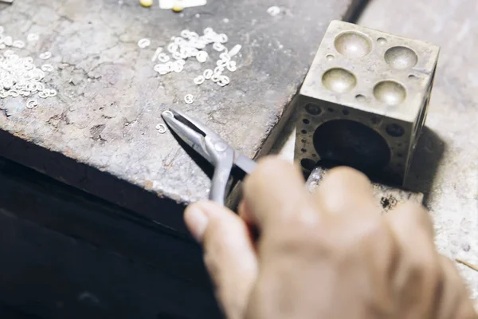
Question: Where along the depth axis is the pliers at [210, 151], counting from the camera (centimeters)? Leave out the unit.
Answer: 46.5

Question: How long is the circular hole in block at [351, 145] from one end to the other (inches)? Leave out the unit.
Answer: 1.6

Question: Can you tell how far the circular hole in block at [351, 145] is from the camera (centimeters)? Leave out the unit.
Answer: 47.2

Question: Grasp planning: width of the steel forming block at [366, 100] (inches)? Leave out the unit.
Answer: 2.5

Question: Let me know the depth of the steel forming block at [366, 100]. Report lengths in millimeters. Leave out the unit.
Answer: 442

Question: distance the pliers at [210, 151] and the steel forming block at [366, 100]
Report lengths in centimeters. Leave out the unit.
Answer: 8.3

